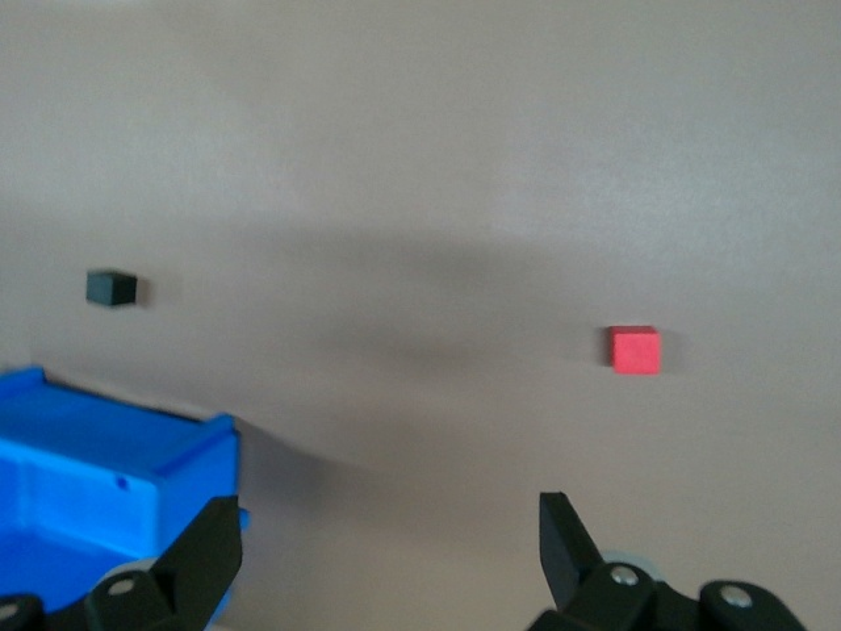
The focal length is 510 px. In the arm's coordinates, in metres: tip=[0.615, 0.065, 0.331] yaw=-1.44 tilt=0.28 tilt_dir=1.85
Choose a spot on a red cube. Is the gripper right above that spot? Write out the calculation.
Red cube: pixel (635, 345)
Where the gripper would land: (506, 326)
Gap right in the image ≈ 0.110 m
Gap up in the image ≈ -0.007 m
Image right, in the arm's axes = (cos(yaw), sin(yaw)) = (cos(-1.44), sin(-1.44)) = (0.130, -0.991)
Image up, in the arm's axes = (-sin(yaw), cos(yaw)) = (0.991, 0.130)
Move = gap right * image right + gap up * image up = 0.110 * (0.130, -0.991) + (-0.007) * (0.991, 0.130) = (0.007, -0.110) m
New position = tip + move = (0.615, 0.065) + (0.007, -0.110) = (0.622, -0.045) m
Length of the move = sqrt(0.007^2 + (-0.110)^2) = 0.110 m
Lined up (within 0.02 m)? 0.110 >= 0.02, so no
